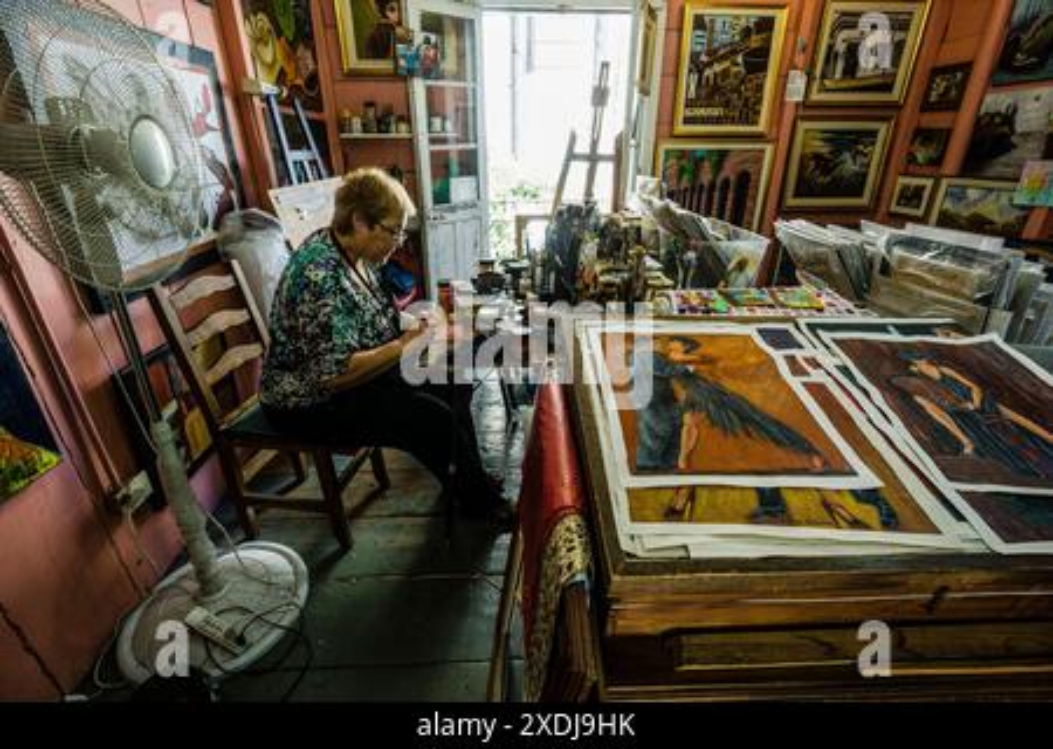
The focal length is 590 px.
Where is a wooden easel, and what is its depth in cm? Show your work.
Position in the image: (593, 150)
Edges: (553, 216), (609, 64)
Span in the image = √((609 - 553)² + (216 - 64)²) = 162 px
Actual span ≈ 74.5 cm
Distance = focal length × actual span / span in the image = 590 × 74.5 / 162 = 271.3 cm
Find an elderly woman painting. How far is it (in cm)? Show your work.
Position in the image: (363, 347)
Edges: (317, 235), (466, 511)
Span in the image = √((466 - 317)² + (511 - 235)²) = 314 px
Actual span ≈ 101.4 cm
Distance = focal length × actual span / span in the image = 590 × 101.4 / 314 = 190.5 cm
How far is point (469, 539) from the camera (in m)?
2.209
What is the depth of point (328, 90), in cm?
382.5
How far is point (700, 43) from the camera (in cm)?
345.1
